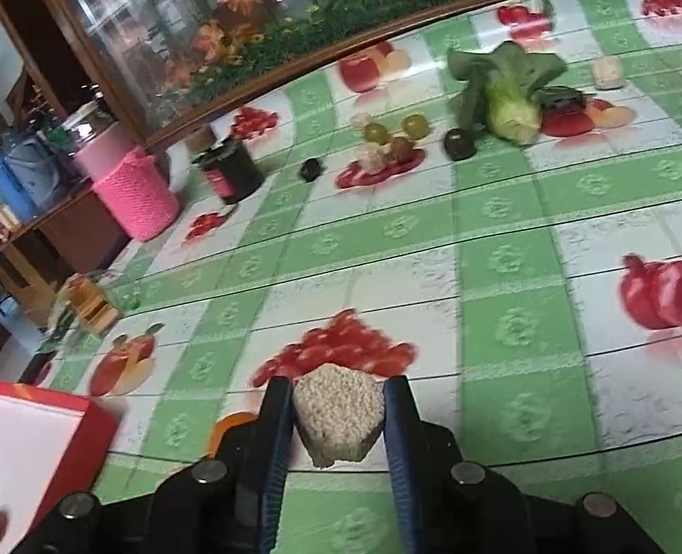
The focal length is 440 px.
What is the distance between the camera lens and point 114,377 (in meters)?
0.312

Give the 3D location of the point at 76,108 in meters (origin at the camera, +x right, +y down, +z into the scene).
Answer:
(-0.978, -0.629, 1.334)

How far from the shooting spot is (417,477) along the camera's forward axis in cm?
8.0

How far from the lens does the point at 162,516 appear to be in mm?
66

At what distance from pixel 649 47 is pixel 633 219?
30.6 centimetres

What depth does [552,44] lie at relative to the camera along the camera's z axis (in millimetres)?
397

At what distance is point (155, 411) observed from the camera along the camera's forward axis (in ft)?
0.851

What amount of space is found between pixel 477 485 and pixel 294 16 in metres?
1.343

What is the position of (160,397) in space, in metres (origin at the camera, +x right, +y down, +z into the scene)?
(-0.120, 0.080, 0.268)

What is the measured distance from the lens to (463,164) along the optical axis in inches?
12.85

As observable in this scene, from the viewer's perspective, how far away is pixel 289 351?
0.249 m

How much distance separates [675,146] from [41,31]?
1844mm

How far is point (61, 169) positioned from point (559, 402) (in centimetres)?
173.8

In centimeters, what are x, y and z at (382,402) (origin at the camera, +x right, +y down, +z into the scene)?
(1.2, 3.4, 11.7)

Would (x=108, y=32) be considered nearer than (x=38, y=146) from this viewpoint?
Yes

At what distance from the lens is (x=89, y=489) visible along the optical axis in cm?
22.8

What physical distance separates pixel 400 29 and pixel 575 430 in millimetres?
1130

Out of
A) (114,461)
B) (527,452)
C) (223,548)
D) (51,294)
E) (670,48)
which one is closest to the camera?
(223,548)

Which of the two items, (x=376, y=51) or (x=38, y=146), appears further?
(x=38, y=146)

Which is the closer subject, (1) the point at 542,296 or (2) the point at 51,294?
(1) the point at 542,296

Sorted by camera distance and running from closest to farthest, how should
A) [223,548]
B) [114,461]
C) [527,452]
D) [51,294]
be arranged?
[223,548], [527,452], [114,461], [51,294]

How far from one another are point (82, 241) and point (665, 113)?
5.739ft

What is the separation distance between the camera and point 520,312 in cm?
20.0
